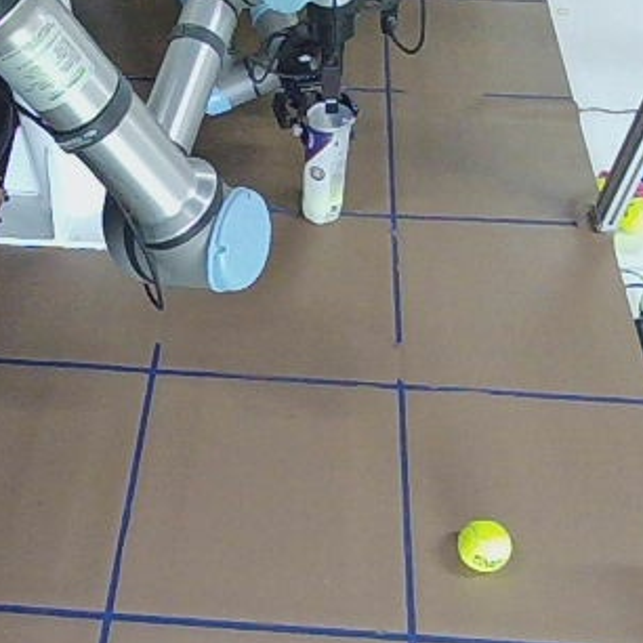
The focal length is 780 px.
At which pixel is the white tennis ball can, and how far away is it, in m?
(326, 127), 1.322 m
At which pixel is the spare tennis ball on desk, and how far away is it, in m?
(639, 215), 1.545 m
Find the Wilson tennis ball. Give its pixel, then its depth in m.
(484, 545), 1.019 m
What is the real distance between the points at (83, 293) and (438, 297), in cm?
61.7
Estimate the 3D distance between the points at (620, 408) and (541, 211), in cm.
45.7
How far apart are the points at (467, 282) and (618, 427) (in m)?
0.356
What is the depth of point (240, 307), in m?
1.330
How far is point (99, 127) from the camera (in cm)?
74.4
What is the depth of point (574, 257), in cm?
139.9
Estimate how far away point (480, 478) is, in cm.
114.4
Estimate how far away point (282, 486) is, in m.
1.129
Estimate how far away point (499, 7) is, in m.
1.897
